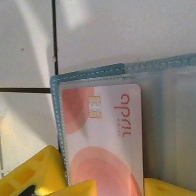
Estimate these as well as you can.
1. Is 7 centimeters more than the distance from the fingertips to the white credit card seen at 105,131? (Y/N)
Y.
